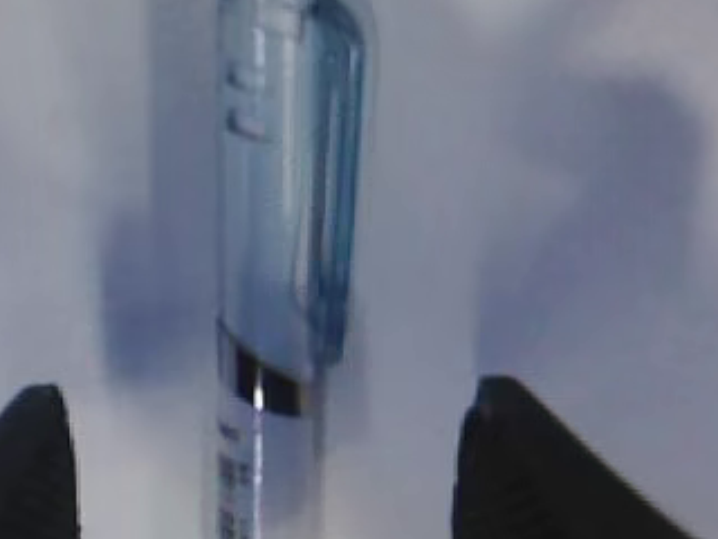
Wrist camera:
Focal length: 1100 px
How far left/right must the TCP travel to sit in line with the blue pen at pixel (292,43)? right by 0.4 cm
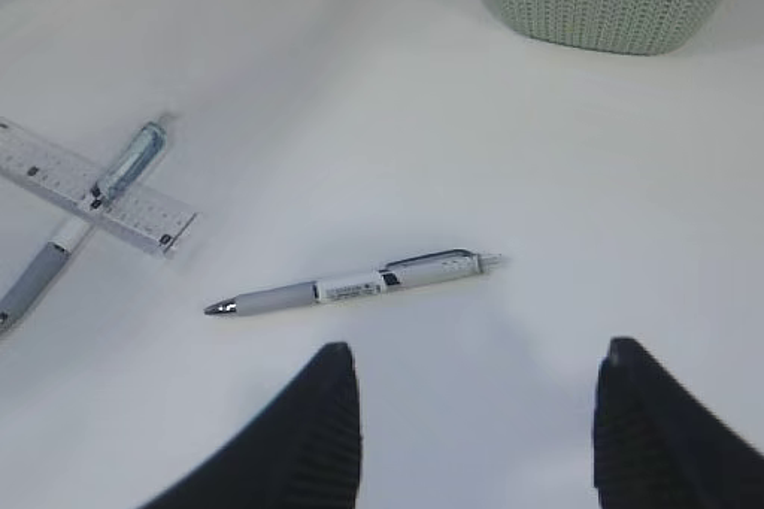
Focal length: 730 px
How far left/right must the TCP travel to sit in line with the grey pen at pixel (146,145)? left by 17.6 cm
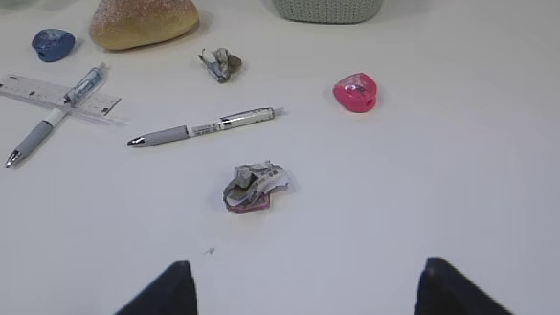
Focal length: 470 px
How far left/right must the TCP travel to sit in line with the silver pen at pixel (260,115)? left by 3.5 cm
